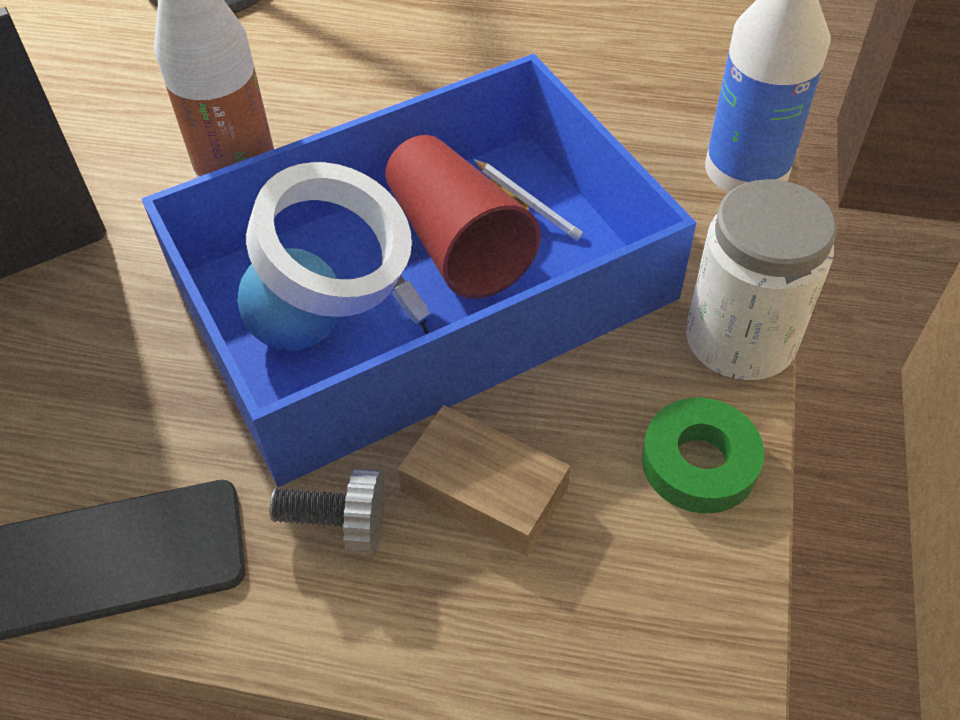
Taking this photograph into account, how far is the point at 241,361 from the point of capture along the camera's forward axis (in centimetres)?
66.9

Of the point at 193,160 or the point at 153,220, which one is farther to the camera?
the point at 193,160

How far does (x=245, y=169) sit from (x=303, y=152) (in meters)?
0.042

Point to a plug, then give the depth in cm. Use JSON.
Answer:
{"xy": [410, 301], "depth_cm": 66.9}

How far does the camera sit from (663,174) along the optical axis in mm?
772

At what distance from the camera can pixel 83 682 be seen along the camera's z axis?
130.7 cm

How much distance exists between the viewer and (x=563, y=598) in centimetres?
56.9

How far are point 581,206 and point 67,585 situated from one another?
0.431 meters

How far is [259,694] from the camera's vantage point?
54.0 cm

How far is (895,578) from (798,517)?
14.7 centimetres

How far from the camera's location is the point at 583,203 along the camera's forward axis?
0.751m

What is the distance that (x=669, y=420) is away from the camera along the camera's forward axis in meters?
0.616

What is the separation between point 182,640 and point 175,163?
393 millimetres

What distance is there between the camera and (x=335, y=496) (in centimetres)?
57.6

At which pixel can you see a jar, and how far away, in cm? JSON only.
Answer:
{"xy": [760, 278], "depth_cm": 57.7}

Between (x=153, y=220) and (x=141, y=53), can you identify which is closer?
(x=153, y=220)

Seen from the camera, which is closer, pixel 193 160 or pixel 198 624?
pixel 198 624

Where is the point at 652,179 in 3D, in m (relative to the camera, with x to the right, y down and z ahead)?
(0.113, -0.119, 0.662)

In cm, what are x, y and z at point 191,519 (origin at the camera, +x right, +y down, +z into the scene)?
(-17.0, 9.4, 59.4)
